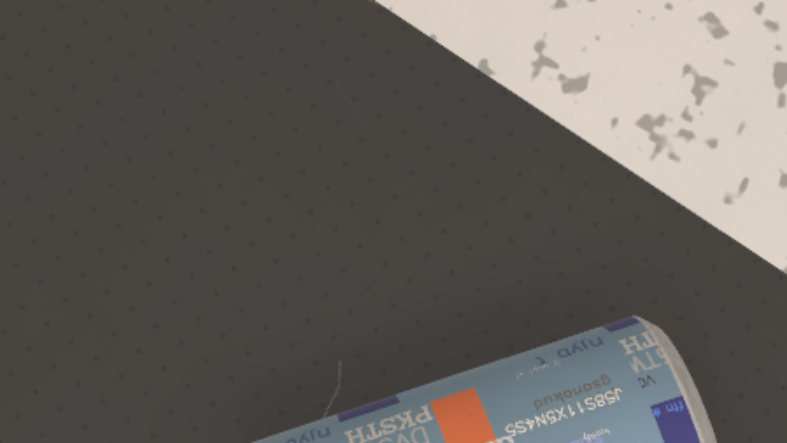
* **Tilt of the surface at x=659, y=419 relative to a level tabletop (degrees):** 9 degrees
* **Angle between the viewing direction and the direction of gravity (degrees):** 9 degrees
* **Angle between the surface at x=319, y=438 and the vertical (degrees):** 31 degrees
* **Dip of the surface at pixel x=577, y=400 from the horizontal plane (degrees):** 29 degrees
